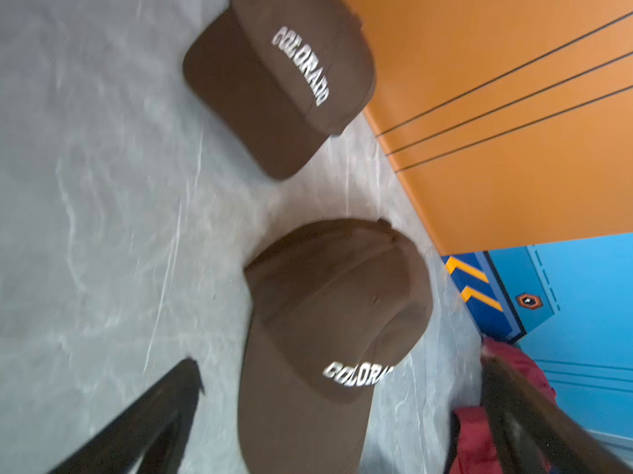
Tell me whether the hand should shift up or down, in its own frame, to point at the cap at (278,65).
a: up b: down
a

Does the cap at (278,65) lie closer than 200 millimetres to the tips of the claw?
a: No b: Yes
a

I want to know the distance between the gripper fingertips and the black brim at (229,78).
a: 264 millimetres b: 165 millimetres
a

